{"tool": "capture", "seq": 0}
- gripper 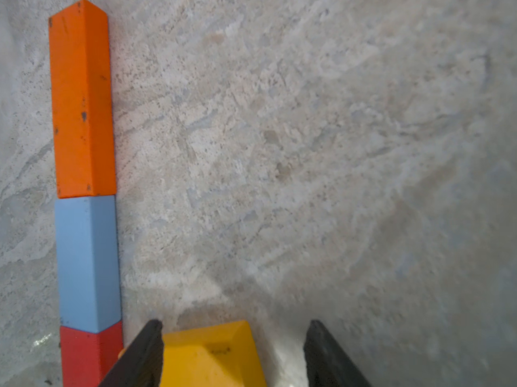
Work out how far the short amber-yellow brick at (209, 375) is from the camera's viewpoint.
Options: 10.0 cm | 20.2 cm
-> 10.0 cm
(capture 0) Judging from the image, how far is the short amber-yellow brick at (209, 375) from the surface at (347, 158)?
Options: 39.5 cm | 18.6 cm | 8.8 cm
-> 8.8 cm
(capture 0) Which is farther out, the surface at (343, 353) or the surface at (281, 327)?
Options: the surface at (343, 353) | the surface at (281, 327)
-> the surface at (281, 327)
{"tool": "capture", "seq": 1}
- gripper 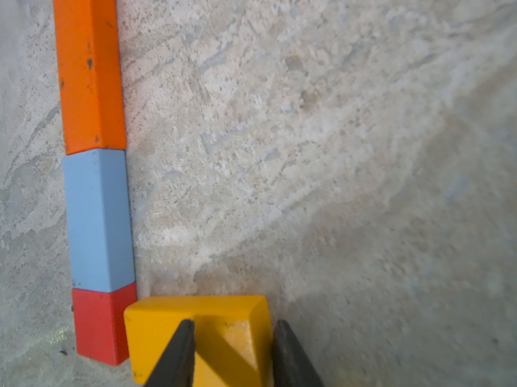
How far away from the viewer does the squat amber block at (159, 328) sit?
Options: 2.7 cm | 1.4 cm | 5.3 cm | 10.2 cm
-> 10.2 cm
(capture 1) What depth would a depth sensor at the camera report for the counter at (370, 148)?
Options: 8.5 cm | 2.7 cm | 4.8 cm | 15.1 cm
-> 8.5 cm
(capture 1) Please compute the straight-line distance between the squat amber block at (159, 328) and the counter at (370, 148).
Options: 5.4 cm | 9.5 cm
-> 9.5 cm
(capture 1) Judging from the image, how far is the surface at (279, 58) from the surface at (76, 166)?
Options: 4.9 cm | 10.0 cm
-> 10.0 cm
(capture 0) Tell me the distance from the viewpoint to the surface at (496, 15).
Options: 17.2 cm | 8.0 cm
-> 8.0 cm
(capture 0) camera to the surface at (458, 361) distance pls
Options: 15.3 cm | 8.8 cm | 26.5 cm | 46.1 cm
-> 8.8 cm
